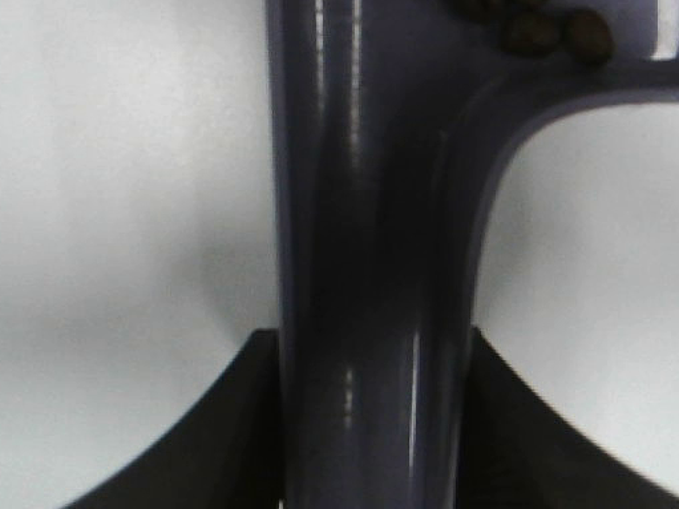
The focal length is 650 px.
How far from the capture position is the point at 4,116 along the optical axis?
0.369 feet

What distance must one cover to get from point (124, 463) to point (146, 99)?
0.244 ft

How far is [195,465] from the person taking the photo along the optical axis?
0.255 feet

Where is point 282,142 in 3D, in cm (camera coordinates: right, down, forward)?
(-1.0, -2.0, 11.8)

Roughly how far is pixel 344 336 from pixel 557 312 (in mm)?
45

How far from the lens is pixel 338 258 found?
0.12 meters

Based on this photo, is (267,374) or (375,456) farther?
(375,456)

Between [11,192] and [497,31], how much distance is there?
9.0 centimetres

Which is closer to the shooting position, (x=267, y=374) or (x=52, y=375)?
(x=267, y=374)

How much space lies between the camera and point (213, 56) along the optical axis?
4.37 inches

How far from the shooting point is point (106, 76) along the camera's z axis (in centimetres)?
11.1

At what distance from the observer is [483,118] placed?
118 millimetres

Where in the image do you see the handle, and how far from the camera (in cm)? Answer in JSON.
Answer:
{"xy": [363, 219], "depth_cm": 12.3}

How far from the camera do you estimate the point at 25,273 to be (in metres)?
0.12

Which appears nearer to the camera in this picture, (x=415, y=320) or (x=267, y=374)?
(x=267, y=374)

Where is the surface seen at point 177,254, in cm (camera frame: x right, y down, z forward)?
(-3.0, 0.0, 12.4)

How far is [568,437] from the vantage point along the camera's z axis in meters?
0.08

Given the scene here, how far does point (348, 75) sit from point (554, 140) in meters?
0.04
